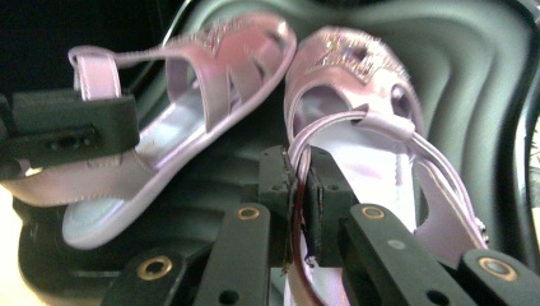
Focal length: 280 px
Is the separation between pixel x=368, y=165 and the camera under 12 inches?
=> Yes.
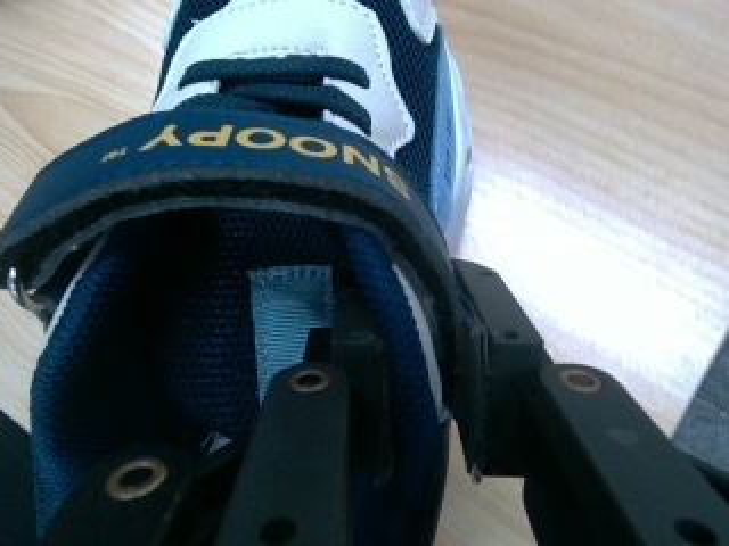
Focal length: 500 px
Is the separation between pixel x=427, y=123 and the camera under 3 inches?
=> No.
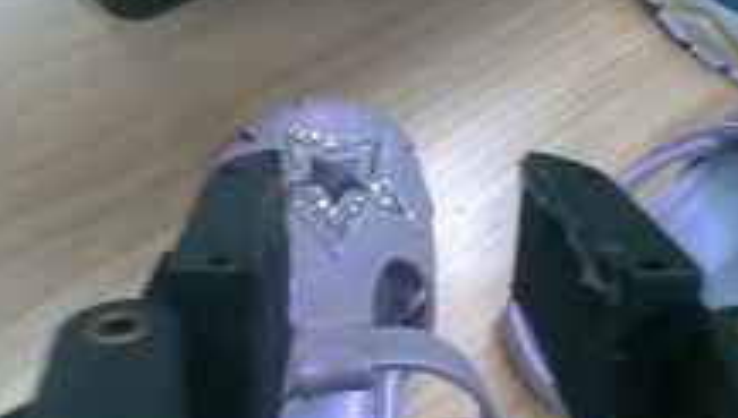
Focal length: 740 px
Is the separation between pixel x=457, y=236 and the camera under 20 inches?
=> Yes.
